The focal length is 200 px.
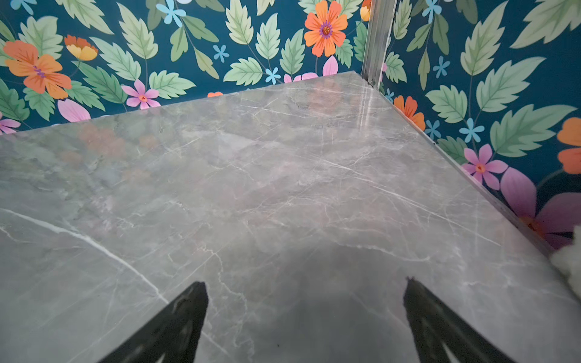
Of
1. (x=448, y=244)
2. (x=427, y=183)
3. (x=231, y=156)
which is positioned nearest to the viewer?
(x=448, y=244)

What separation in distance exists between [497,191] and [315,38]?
1.235ft

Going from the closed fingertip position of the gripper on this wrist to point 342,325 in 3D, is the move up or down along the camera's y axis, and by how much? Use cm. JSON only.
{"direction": "down", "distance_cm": 5.1}

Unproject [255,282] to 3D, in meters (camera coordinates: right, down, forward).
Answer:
(-0.035, 0.083, 0.174)

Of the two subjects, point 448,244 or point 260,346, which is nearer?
point 260,346

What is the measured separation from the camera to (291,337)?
14.9 centimetres

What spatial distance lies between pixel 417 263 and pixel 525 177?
18.8 cm

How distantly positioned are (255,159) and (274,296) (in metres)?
0.16

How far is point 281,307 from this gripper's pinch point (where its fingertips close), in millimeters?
80

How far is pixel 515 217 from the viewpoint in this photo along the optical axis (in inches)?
9.72

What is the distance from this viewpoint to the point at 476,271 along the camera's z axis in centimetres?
17.2

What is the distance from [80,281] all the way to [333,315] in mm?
223

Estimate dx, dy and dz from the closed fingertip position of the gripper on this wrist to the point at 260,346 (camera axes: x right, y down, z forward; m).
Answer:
(-0.027, 0.062, 0.051)

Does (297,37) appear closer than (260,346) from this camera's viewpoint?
No

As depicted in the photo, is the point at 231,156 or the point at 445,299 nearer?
the point at 445,299

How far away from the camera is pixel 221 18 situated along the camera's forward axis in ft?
1.10

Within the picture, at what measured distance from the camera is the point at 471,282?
0.17 m

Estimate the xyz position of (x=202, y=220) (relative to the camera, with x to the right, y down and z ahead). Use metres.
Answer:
(-0.100, 0.042, 0.217)

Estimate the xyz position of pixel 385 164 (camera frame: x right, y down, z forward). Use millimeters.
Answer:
(114, -16, 261)

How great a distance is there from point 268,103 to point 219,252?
0.843ft

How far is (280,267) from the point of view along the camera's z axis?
0.595 feet

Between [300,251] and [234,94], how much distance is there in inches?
12.52

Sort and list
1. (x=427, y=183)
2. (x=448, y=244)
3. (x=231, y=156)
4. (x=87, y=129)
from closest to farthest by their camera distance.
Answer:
(x=448, y=244)
(x=427, y=183)
(x=231, y=156)
(x=87, y=129)

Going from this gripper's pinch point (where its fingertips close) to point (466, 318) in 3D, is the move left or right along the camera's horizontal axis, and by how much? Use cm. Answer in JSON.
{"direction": "right", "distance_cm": 12.6}

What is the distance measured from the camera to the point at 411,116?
0.38 m

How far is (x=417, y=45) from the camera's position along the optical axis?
1.120ft

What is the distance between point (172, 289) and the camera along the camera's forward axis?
0.570ft
